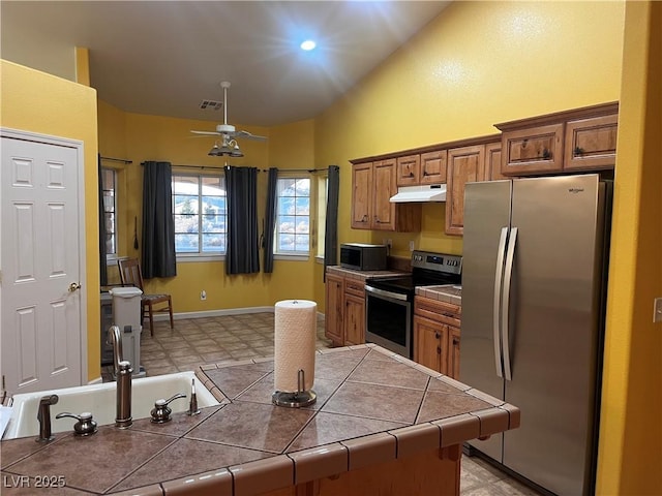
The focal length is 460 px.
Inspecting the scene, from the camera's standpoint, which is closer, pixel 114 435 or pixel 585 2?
pixel 114 435

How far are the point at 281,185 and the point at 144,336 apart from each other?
2991mm

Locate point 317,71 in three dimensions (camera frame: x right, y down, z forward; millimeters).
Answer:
(-164, -2077, 5402)

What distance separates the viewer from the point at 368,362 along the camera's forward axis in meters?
1.92

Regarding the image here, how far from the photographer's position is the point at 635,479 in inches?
87.3

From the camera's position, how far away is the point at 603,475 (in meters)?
2.24

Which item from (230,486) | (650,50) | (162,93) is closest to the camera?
(230,486)

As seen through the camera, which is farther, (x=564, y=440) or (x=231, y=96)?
(x=231, y=96)

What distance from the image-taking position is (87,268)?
3938 millimetres

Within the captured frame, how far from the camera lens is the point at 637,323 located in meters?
2.12

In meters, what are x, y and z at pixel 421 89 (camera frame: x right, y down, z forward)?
(0.93, -1.62, 4.69)

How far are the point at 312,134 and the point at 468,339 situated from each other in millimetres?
4710

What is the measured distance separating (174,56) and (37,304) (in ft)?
8.99

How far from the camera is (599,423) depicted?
2.34 metres

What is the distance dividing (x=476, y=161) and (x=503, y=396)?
1.83 metres

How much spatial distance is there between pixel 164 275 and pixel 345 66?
3729mm

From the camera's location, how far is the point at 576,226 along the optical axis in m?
2.35

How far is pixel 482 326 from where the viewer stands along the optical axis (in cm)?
289

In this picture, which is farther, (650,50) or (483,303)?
(483,303)

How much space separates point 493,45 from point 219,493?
155 inches

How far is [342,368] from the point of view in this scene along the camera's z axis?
184 cm

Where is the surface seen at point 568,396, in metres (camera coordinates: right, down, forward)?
(1.25, 0.78, 2.41)

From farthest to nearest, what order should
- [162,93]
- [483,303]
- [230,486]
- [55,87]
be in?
1. [162,93]
2. [55,87]
3. [483,303]
4. [230,486]
